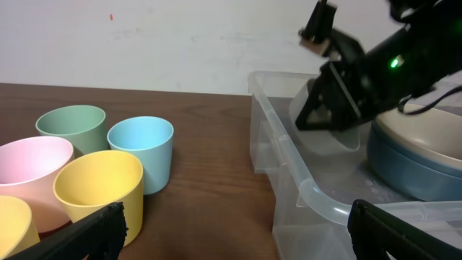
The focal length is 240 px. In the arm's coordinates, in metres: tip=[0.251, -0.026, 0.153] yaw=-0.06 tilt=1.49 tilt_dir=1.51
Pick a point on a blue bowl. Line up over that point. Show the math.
Blue bowl: at (415, 173)
Spot straight below the gripper: below the picture
Gap right in the picture ~ 0.248 m
Gap up in the picture ~ 0.166 m
Picture right, in the arm's axes = (cos(yaw), sin(yaw)) = (cos(-0.06), sin(-0.06)) = (0.998, -0.060)
Picture up, in the arm's axes = (-sin(yaw), cos(yaw)) = (0.060, 0.998)
Move = gap right * picture right + gap up * picture up = 0.248 * (0.998, -0.060) + 0.166 * (0.060, 0.998) = (0.257, 0.151) m
Goal = tip + move = (0.251, -0.026) + (0.257, 0.151) = (0.508, 0.125) m
Length of the move = sqrt(0.257**2 + 0.151**2) = 0.298 m
Lined up before moving (within 0.02 m)? 0.298 >= 0.02, so no
